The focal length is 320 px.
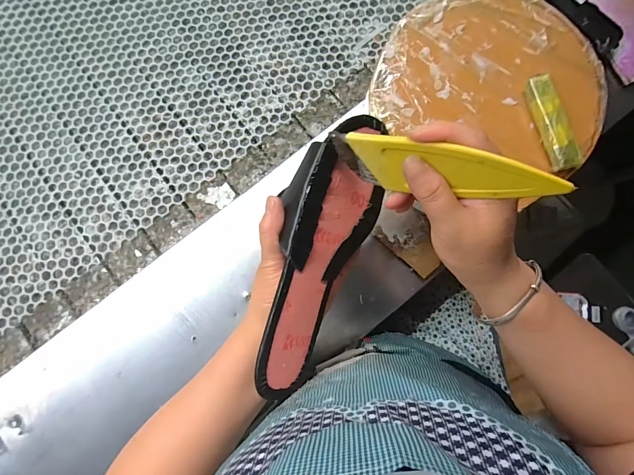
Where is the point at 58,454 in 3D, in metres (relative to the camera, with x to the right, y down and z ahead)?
(-0.304, 0.257, 0.372)

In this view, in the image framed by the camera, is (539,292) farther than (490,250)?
Yes

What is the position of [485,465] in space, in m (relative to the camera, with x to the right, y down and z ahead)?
(0.093, 0.126, 0.172)

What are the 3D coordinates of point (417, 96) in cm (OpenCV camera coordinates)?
(11.2, -15.6, 35.3)

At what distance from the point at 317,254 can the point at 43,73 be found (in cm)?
52.1

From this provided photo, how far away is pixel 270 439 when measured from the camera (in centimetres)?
21.0

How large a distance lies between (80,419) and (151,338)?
12.0 cm

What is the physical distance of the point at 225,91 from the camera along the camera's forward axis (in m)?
0.460

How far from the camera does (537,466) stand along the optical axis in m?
0.171

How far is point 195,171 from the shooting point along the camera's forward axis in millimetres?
444

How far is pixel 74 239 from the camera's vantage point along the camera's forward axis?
1.411 ft

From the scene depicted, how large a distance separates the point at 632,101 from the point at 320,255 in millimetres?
513

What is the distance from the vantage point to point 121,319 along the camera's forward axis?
397 mm

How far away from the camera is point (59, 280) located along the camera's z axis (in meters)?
0.423

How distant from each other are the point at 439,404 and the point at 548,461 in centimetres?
6.7

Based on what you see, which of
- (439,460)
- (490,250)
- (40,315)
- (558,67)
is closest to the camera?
(439,460)

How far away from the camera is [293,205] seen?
247 mm

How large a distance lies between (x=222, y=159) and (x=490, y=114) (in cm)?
34.1

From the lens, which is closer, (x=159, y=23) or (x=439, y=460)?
(x=439, y=460)

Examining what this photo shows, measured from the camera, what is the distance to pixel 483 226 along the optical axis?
212mm

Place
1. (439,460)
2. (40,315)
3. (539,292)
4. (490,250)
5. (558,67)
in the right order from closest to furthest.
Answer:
(439,460), (490,250), (539,292), (558,67), (40,315)

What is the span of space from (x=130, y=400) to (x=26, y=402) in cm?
12.6

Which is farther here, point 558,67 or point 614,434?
point 558,67
